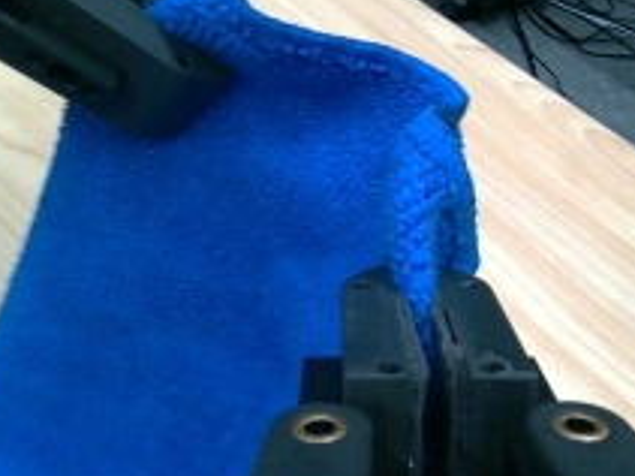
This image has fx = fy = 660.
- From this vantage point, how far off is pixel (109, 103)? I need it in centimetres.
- 12.9 cm.
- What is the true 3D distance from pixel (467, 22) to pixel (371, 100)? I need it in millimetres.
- 1670 mm.
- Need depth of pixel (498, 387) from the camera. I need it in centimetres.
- 7.1 cm.
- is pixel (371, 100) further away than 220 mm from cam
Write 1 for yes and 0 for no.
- 0
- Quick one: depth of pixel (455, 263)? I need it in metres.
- 0.104 m.
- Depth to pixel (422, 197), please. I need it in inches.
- 3.8 in.
